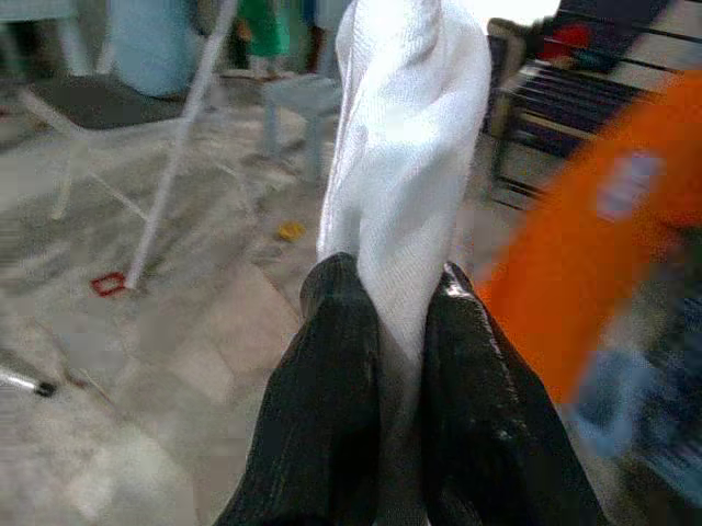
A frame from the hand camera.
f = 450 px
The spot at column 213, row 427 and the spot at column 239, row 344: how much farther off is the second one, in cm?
14.4
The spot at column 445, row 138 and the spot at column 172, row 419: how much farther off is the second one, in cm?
80.2
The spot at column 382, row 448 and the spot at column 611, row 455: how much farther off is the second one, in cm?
84.0
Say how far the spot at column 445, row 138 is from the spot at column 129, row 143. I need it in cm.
105.7
